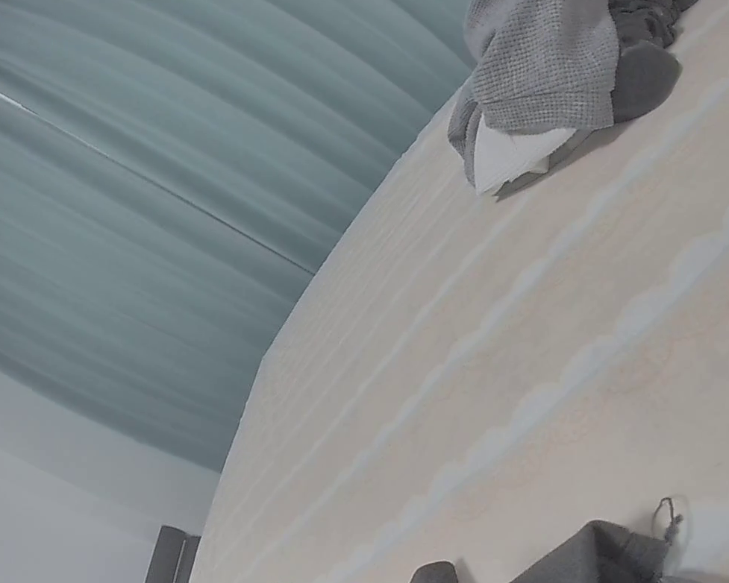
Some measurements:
is the spot at 141,350 nearer to camera compared to the spot at 204,201
(yes/no) Answer: No.
What's the camera depth reading for the spot at 214,371? Answer in a sentence. Answer: The distance between the lens and the spot at 214,371 is 2.09 m.
At what distance from the camera does the spot at 434,285 appear? Answer in a sentence. Answer: The spot at 434,285 has a depth from the camera of 0.31 m.
How far away does the spot at 117,434 sit from the point where this was shot? Answer in a sentence. Answer: As far as I can tell, the spot at 117,434 is 2.10 m from the camera.
From this vantage point, how far off is the spot at 512,487? Answer in a sentence. Answer: The camera is separated from the spot at 512,487 by 0.13 m.
